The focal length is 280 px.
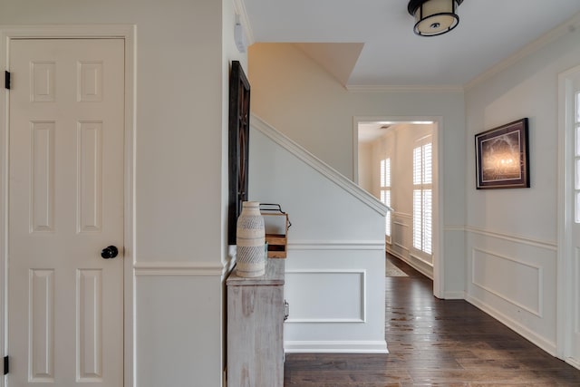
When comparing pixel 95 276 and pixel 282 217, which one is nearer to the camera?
pixel 95 276

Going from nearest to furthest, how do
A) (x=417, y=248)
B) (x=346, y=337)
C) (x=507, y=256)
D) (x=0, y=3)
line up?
(x=0, y=3)
(x=346, y=337)
(x=507, y=256)
(x=417, y=248)

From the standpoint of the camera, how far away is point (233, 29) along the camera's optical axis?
5.84 feet

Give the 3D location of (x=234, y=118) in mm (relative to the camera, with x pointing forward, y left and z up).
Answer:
(1632, 327, 441)

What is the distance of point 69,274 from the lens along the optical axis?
1519mm

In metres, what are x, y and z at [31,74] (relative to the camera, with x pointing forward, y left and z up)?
(1.52, 1.41, 0.65)

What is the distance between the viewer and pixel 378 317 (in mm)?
2178

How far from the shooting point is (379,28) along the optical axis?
2.15 meters

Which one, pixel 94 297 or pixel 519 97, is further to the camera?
pixel 519 97

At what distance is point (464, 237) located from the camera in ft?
10.9

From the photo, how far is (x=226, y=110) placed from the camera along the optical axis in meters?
1.60

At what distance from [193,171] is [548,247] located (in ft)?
9.09

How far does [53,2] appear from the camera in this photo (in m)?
1.51

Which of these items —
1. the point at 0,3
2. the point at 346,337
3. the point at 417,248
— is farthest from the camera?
the point at 417,248

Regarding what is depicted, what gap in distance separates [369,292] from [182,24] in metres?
2.17

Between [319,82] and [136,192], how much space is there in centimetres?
249

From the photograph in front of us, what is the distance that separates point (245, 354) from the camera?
1.52 metres

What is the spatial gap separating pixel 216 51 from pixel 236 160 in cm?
60

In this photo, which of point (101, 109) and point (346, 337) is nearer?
point (101, 109)

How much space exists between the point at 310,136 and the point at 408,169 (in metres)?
2.64

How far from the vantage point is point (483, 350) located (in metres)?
2.25

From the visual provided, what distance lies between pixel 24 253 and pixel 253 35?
213 centimetres

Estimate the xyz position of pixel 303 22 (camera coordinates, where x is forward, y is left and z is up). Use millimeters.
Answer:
(2086, -98, 1284)
